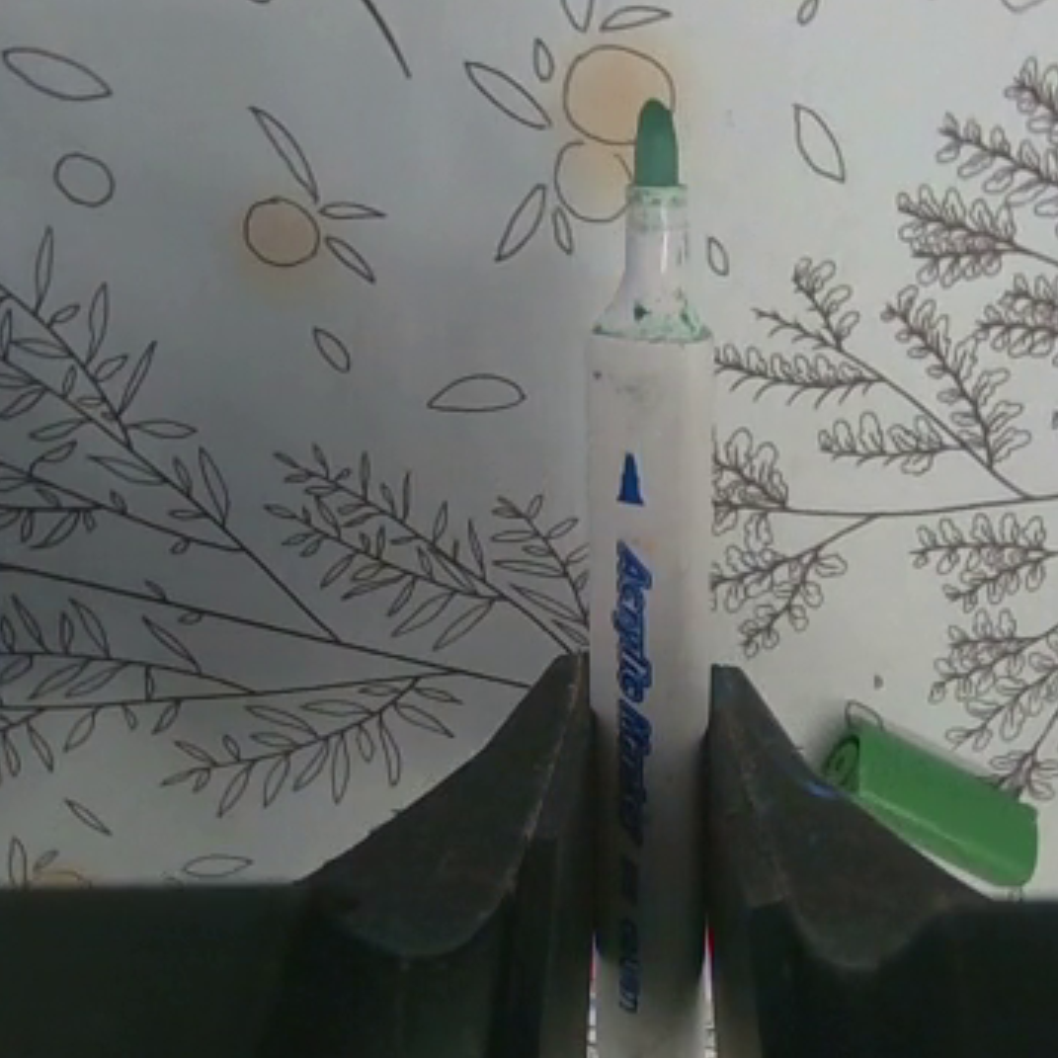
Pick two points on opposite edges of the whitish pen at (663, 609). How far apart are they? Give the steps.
Real size ≈ 1.2 cm
Opposite edges: (591, 609), (709, 609)
Size in pixels = 709 - 591 = 118 px
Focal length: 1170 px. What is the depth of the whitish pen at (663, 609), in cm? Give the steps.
Depth = focal length * real size / size in pixels = 1170 * 1.2 / 118 = 11.9 cm
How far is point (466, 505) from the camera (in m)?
0.15
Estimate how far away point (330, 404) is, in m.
0.14
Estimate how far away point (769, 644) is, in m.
0.16
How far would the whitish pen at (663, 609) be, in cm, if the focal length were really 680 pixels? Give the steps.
Depth = focal length * real size / size in pixels = 680 * 1.2 / 118 = 6.9 cm
